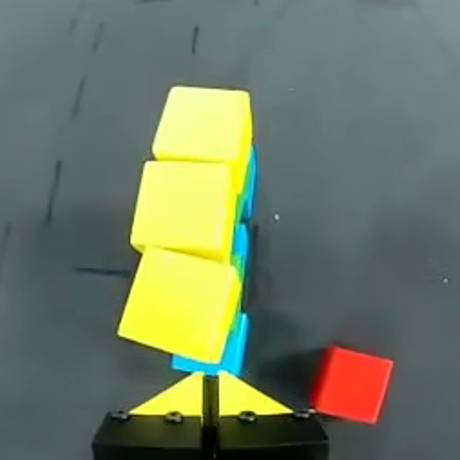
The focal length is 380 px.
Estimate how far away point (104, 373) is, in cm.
19.6
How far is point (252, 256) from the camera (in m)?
0.20
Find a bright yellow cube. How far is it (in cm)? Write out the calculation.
Location: (185, 203)
Opposite edges: (138, 202), (235, 213)
Apparent span = √((235 - 138)² + (213 - 202)²) = 98 px
True span ≈ 3.3 cm
Distance from the camera = focal length × true span / apparent span = 380 × 3.3 / 98 = 12.8 cm
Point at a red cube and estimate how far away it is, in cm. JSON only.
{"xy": [355, 377], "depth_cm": 15.3}
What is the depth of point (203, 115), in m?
0.13
